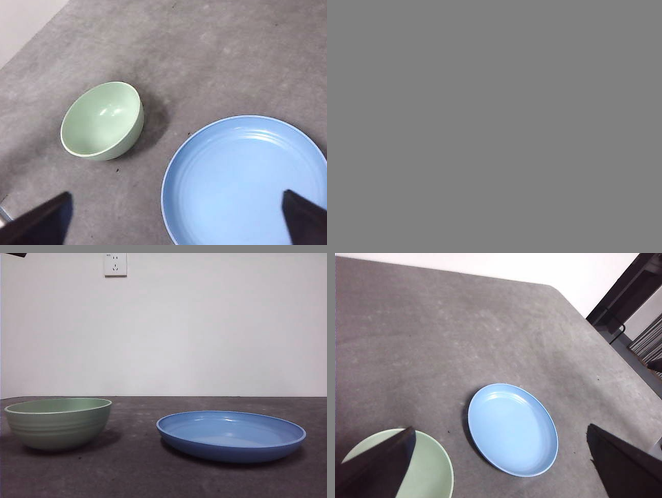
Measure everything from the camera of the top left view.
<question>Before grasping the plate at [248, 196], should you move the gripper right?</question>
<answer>yes</answer>
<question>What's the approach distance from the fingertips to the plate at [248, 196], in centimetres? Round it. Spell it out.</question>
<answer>twenty-two centimetres</answer>
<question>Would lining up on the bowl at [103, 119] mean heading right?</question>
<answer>no</answer>
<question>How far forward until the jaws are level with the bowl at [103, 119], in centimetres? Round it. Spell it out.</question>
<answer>forty-one centimetres</answer>
